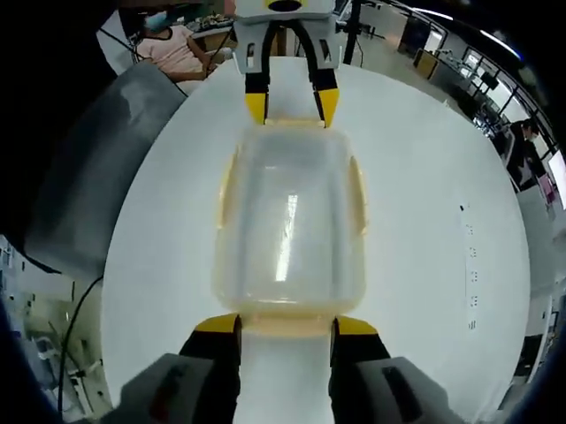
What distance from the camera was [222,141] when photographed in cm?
25.5

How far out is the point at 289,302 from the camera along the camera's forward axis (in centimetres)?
15.2

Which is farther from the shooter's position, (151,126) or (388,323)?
(151,126)

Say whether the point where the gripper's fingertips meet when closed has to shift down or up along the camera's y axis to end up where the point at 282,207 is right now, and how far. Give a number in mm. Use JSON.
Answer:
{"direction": "up", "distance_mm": 75}

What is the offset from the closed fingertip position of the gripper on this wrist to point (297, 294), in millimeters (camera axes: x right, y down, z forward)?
(0, 4, 27)

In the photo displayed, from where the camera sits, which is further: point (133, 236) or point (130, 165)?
point (130, 165)

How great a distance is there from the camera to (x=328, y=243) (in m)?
0.17

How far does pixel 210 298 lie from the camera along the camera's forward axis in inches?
7.07

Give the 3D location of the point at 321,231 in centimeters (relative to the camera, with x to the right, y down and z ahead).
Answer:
(3.5, 0.5, 17.5)

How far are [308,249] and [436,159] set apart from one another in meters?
0.34

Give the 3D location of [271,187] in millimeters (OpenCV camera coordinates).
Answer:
(-14, -41, 189)

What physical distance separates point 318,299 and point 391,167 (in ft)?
0.74

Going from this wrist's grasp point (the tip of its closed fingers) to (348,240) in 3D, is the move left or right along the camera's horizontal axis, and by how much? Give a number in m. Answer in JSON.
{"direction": "right", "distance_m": 0.050}

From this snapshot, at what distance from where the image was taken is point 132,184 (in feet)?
0.76

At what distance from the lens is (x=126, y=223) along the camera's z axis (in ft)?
0.68

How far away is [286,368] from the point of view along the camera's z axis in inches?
6.10

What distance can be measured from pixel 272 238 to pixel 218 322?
0.315 feet

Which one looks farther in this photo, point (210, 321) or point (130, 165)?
point (130, 165)

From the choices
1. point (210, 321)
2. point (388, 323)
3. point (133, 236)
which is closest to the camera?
point (210, 321)

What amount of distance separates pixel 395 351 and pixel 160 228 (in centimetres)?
33.3

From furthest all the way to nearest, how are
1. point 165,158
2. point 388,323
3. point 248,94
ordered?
point 165,158, point 388,323, point 248,94

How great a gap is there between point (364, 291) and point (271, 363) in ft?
0.42

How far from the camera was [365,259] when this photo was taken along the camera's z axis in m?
0.20

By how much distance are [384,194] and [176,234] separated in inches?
10.86

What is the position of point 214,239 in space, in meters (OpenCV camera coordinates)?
(-0.080, 0.015, 0.202)

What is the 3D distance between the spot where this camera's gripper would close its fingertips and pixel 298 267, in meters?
0.04

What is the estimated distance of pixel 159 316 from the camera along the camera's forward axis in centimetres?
16.7
